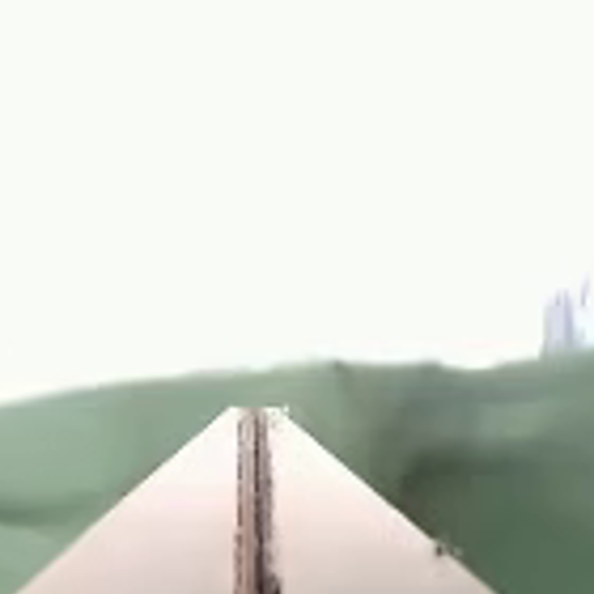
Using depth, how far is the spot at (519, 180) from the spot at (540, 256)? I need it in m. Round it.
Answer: 0.05 metres
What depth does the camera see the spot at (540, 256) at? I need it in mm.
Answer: 655 millimetres
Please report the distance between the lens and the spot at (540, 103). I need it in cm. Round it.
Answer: 64 centimetres
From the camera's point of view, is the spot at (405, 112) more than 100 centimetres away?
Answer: no
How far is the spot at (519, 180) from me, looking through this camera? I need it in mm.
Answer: 632 millimetres
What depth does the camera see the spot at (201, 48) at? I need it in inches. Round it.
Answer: 17 inches
